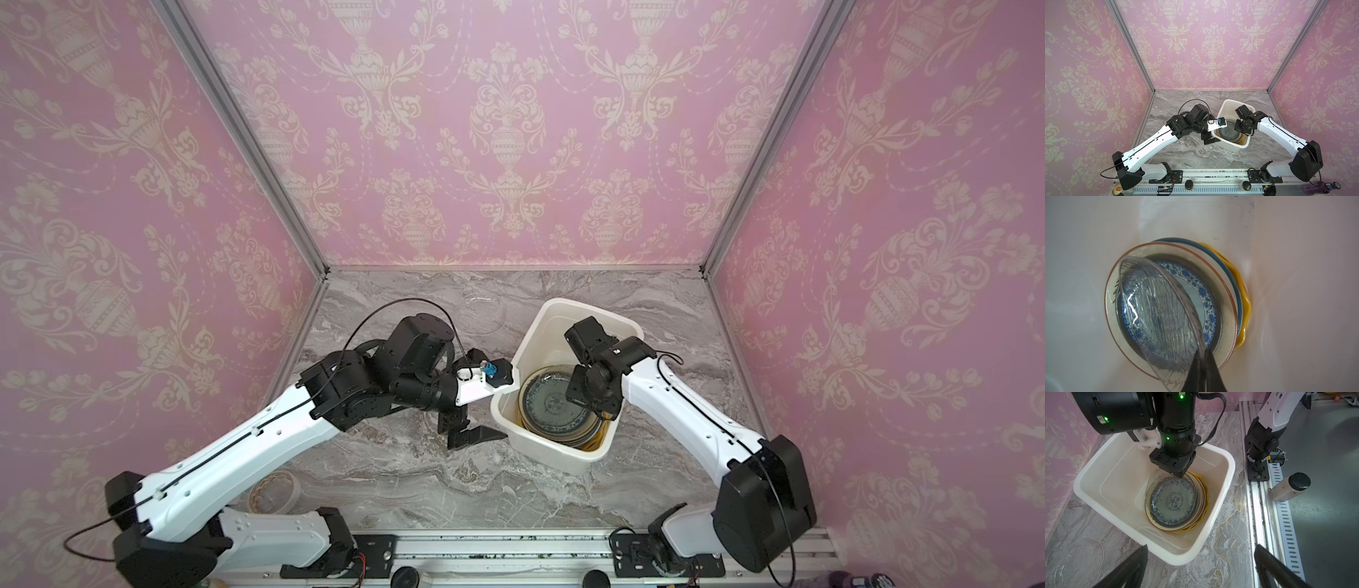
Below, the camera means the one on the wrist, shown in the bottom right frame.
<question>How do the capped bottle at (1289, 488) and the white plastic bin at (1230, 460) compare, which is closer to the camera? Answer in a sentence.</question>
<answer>Between the capped bottle at (1289, 488) and the white plastic bin at (1230, 460), the lens is nearest to the white plastic bin.</answer>
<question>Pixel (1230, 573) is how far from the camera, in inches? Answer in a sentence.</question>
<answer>The distance between the lens and pixel (1230, 573) is 12.2 in.</answer>
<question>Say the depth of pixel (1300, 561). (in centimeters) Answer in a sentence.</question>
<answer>The depth of pixel (1300, 561) is 30.2 cm.</answer>
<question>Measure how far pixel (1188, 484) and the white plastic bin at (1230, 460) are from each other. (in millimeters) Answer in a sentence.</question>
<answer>A string stretched from pixel (1188, 484) to the white plastic bin at (1230, 460) would measure 162 mm.</answer>
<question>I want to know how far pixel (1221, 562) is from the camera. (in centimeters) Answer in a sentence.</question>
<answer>From where the picture was taken, pixel (1221, 562) is about 32.1 cm away.</answer>
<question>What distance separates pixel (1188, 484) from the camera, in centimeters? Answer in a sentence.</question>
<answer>Seen from the camera, pixel (1188, 484) lies at a depth of 35.0 cm.</answer>
